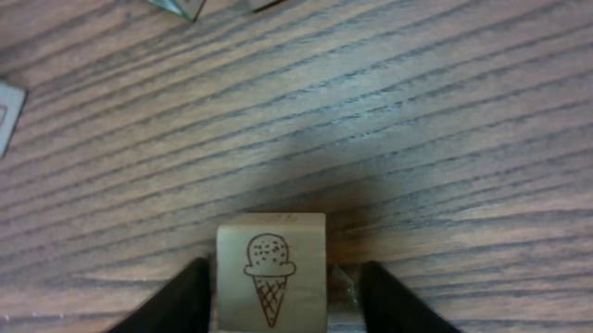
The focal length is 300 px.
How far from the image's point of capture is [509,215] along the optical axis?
0.10m

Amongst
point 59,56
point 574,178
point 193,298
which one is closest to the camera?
point 193,298

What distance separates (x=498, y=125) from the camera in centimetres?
10.5

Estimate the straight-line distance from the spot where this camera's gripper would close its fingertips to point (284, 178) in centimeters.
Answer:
3.5

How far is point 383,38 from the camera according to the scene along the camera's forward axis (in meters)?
0.11

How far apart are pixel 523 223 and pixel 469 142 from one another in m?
0.03

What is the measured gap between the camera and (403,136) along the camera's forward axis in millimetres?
109

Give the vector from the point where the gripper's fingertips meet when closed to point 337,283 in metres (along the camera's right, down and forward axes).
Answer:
(0.016, 0.008, 0.014)

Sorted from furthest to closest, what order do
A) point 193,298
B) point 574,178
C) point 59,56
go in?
point 59,56
point 574,178
point 193,298

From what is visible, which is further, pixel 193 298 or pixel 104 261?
pixel 104 261

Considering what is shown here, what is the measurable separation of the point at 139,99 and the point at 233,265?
82 mm

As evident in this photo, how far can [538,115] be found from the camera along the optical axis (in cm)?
10.4

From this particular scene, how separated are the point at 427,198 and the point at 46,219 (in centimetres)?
15.1

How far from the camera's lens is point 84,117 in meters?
0.12

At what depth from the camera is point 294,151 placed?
4.44 inches

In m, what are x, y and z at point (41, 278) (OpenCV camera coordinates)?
(-0.103, 0.047, 0.122)

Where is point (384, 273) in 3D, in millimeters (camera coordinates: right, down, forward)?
(25, 29, 81)

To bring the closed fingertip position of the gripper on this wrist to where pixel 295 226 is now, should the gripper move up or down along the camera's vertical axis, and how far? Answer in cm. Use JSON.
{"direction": "up", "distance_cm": 1.9}

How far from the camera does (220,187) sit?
115 mm

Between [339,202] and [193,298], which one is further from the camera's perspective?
[339,202]

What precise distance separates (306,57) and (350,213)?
61 mm

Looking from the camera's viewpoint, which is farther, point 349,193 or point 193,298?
point 349,193

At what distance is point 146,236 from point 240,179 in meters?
0.04

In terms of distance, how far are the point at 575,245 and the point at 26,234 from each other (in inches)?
8.16

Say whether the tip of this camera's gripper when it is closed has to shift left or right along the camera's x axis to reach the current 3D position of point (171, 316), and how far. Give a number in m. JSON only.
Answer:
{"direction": "left", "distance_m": 0.026}

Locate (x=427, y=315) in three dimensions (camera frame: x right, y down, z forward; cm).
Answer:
(2.7, 3.1, 6.1)

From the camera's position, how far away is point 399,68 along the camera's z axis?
0.360ft
